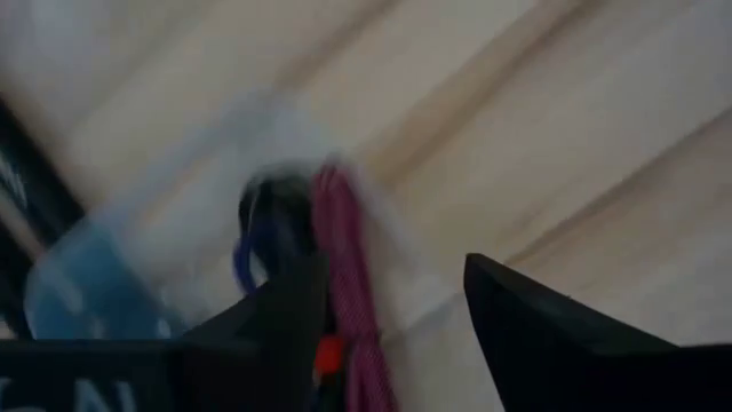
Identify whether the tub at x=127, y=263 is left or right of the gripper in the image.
left
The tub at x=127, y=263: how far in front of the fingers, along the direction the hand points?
4.0 inches
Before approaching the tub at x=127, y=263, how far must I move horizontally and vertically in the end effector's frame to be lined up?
6.2 inches left / 2.0 inches down
